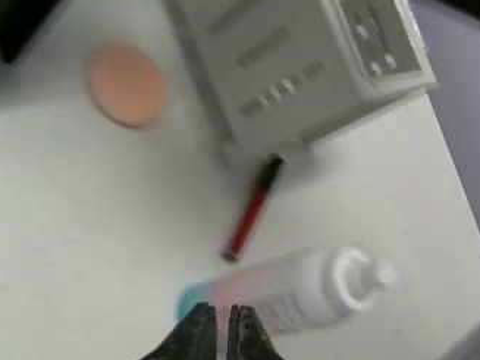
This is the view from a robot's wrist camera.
<question>On screen, relative to the peach puff, is the small white bottle up or down?</question>
<answer>down</answer>
<question>Reply with right or left: which side of the peach puff is the white slotted organizer box at pixel (285,5) on in the image?</question>
<answer>right</answer>
<question>If the robot picked up the small white bottle, would it need to carry it left or right to reach the peach puff?</question>
<answer>left</answer>
<question>If the small white bottle stays put, does the red pencil-like tube need a nudge closer to the camera or farther from the camera to meet it?</question>
<answer>closer</answer>
<question>Would the robot find the peach puff too wide for its fingers, which open to 0.1 meters? (Y/N)</question>
<answer>N</answer>
<question>With the small white bottle as the fixed target, is the white slotted organizer box at pixel (285,5) moved down or up in the image?</question>
<answer>down</answer>
<question>vertically in the picture, does the red pencil-like tube go down or up to reach the small white bottle?</question>
<answer>down</answer>
<question>Which way along the image's horizontal axis does the red pencil-like tube need to go to meet the peach puff? Reply with left or right.</question>
<answer>left</answer>
